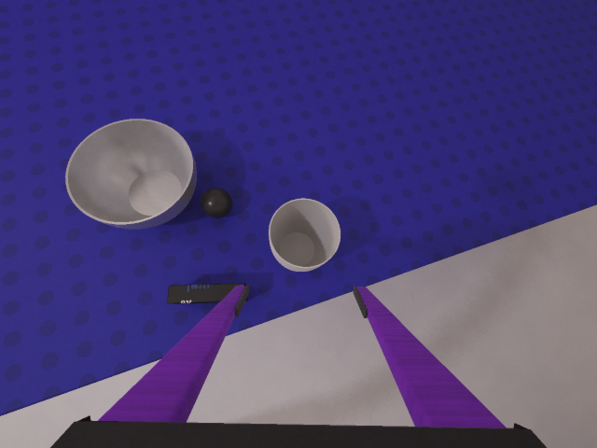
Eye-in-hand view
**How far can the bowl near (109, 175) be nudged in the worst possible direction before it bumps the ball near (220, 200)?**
10 millimeters

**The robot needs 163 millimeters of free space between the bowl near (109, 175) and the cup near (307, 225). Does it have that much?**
No

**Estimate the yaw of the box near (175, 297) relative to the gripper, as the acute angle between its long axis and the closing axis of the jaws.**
3°

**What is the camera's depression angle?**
71°

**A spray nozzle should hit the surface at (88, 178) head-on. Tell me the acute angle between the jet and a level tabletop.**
16°

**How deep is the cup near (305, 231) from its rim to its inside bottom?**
84 millimeters

